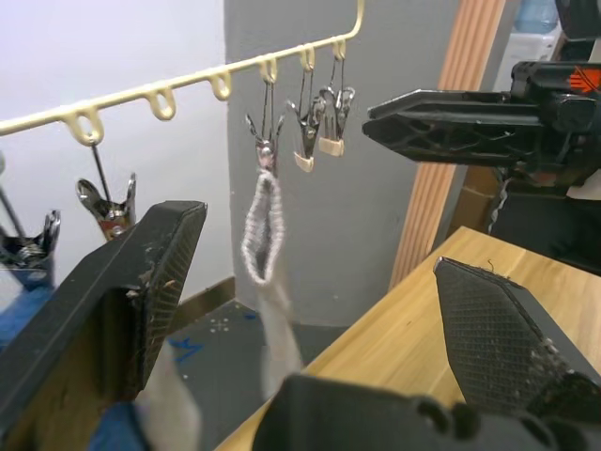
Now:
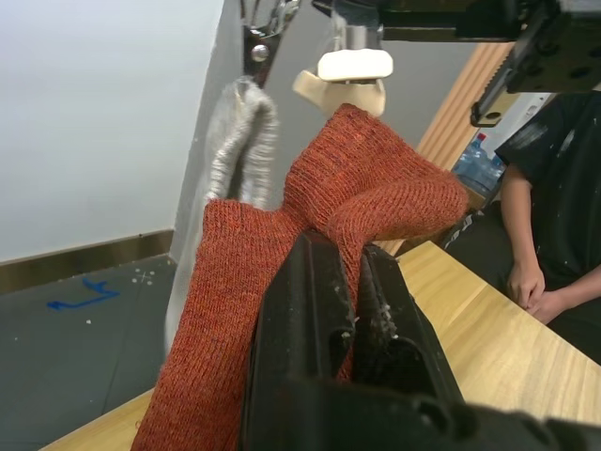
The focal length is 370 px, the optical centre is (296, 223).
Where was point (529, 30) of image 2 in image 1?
moved
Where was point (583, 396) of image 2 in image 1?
out of view
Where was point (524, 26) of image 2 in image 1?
moved
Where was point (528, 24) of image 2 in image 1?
moved
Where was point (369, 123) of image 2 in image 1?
moved
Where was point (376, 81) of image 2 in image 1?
moved
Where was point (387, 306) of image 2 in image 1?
on the gripper
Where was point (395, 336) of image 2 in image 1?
on the gripper
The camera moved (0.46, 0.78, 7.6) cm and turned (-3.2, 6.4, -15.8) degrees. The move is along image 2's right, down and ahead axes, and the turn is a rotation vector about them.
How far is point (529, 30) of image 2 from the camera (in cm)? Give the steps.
In image 1: it moved, so can't triangulate
Estimated depth ≈ 11.4 cm
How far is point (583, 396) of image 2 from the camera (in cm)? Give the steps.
In image 1: out of view, so can't triangulate
Estimated depth ≈ 33.6 cm
